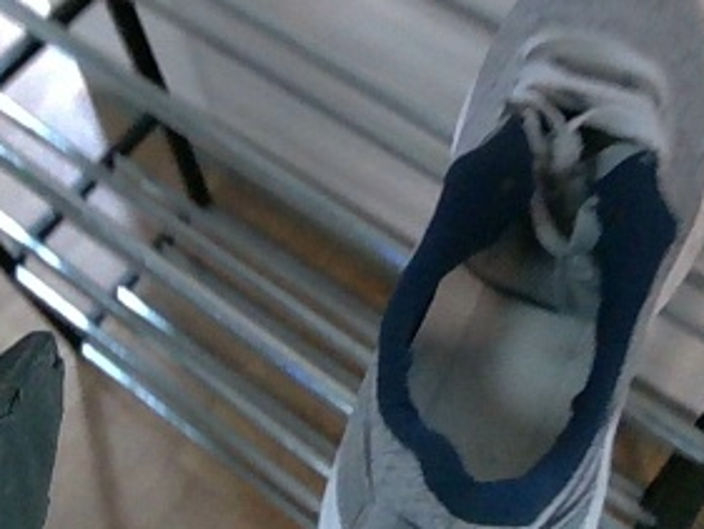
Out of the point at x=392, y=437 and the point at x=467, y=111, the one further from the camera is the point at x=467, y=111.
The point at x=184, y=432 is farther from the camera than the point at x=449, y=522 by 68 cm.
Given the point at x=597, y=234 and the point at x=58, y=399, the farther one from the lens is the point at x=597, y=234.
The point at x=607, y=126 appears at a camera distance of 31 cm.
